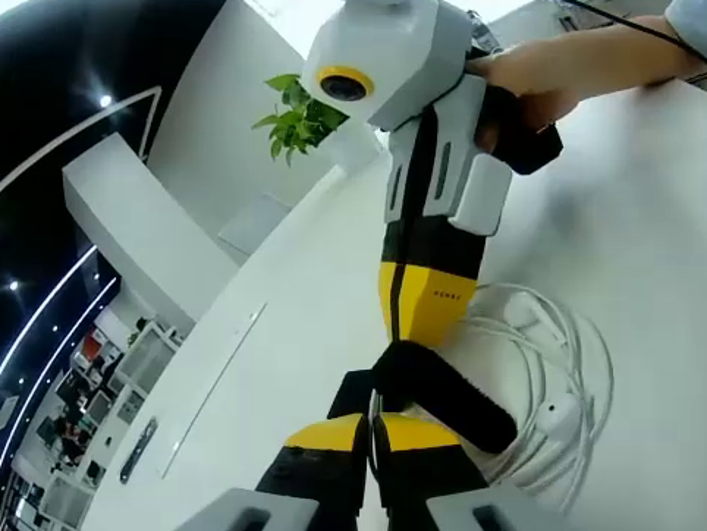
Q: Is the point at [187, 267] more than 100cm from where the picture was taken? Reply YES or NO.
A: YES
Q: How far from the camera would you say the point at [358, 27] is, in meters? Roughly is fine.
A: Roughly 0.10m from the viewpoint.
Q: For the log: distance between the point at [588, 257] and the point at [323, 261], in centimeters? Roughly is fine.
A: Approximately 32cm.
